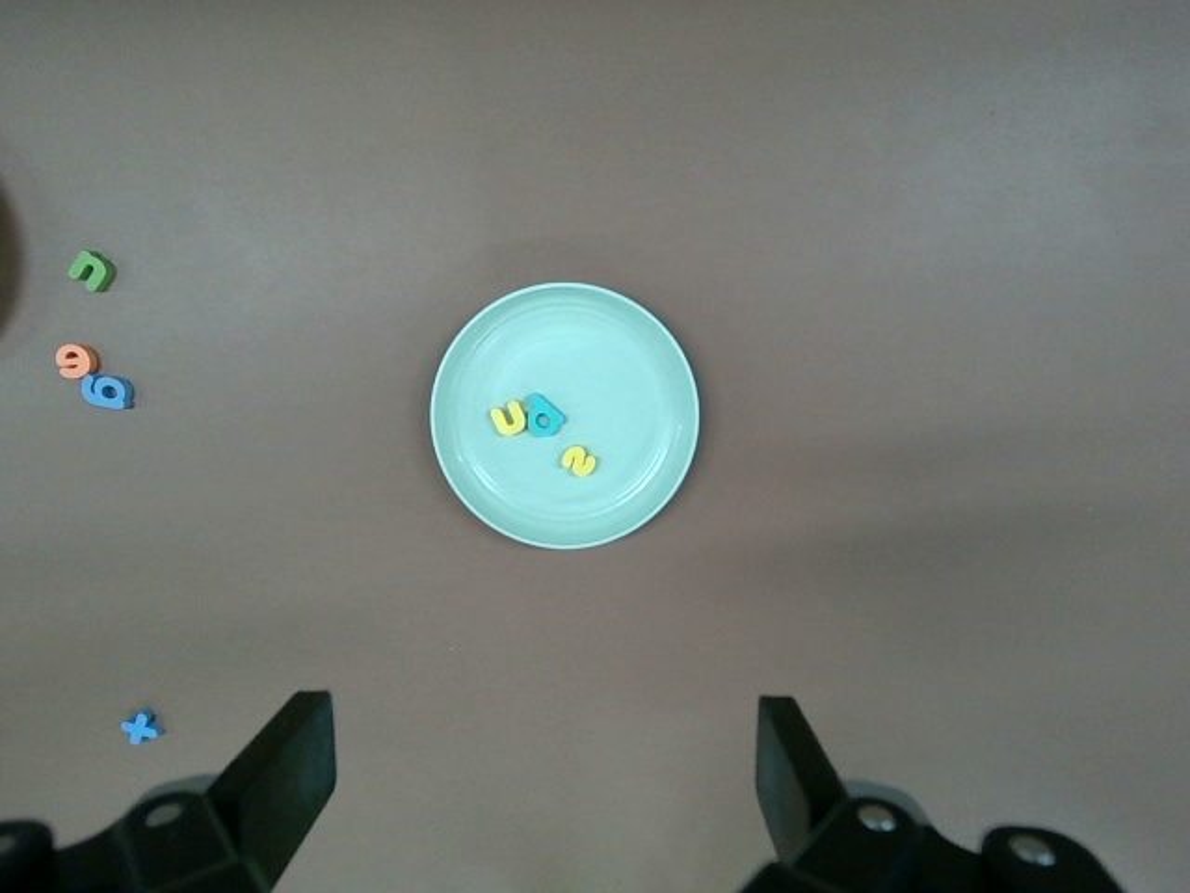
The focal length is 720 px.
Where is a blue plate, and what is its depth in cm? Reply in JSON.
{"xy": [568, 343], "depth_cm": 54.0}
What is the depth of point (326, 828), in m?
0.624
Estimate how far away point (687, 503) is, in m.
0.568
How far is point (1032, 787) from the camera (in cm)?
61.2
